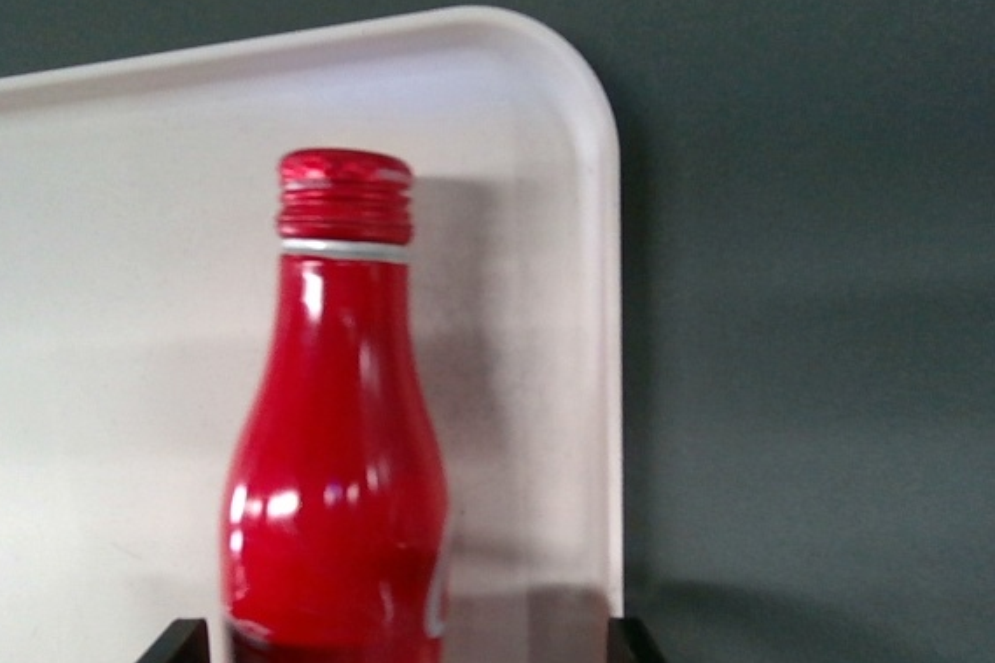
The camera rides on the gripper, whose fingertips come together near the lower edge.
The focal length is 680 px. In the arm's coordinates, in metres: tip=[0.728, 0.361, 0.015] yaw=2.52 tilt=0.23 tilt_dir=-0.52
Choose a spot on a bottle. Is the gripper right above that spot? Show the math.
Bottle: pixel (336, 490)
Spot straight below the gripper: (401, 631)
Offset right in the image ~ -0.010 m
Offset up in the image ~ 0.036 m
Image right, in the arm's axes = (cos(yaw), sin(yaw)) = (cos(2.52), sin(2.52)) = (-0.813, 0.582)
Image up, in the arm's axes = (-sin(yaw), cos(yaw)) = (-0.582, -0.813)
Move = offset right * image right + offset up * image up = -0.010 * (-0.813, 0.582) + 0.036 * (-0.582, -0.813) = (-0.013, -0.035) m
Target = tip + move = (0.728, 0.361) + (-0.013, -0.035) = (0.715, 0.326) m
Distance to move = sqrt((-0.013)**2 + (-0.035)**2) = 0.037 m
Lined up (within 0.02 m)? 0.037 >= 0.02, so no
